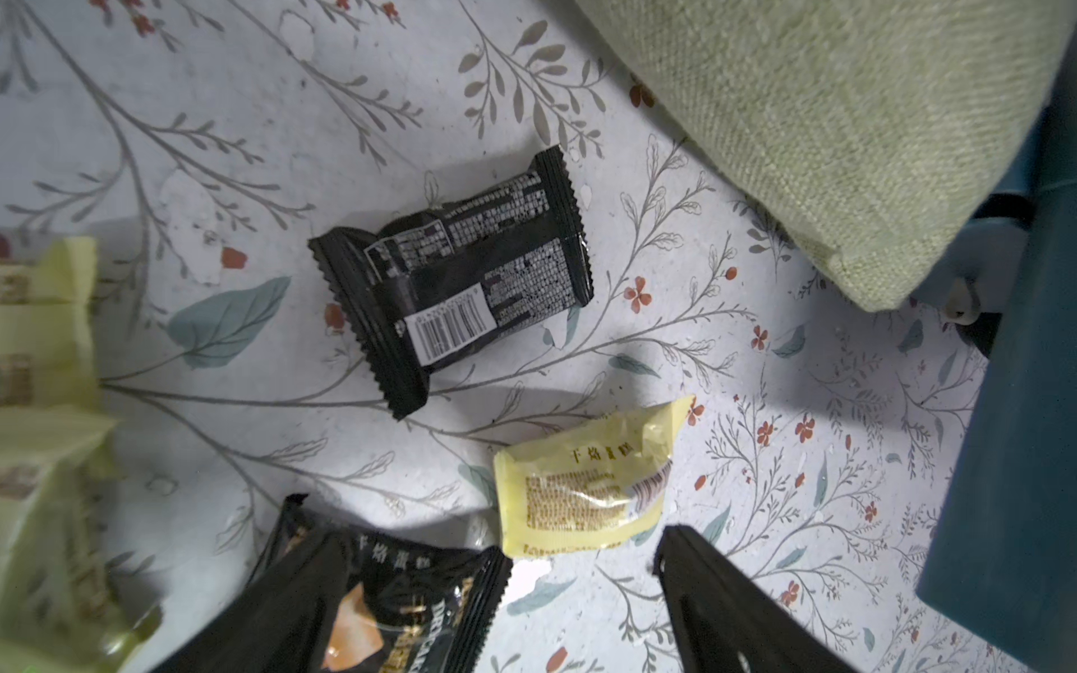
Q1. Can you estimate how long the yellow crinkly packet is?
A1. about 6.2 cm

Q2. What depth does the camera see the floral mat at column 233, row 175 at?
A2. about 10.1 cm

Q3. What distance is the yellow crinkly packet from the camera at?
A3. about 12.3 cm

